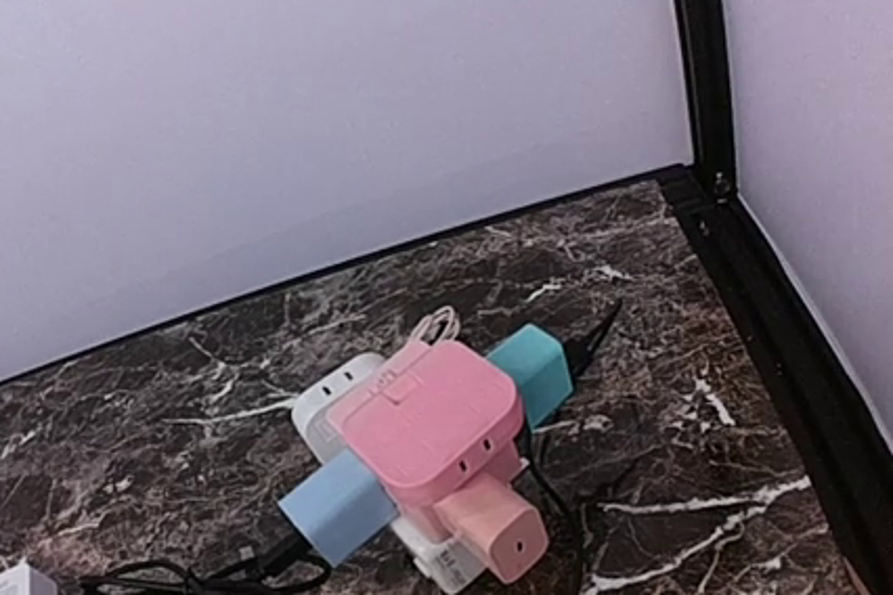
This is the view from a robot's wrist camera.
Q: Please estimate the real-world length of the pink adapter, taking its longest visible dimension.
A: Best guess, 4 inches.
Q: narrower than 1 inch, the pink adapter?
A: no
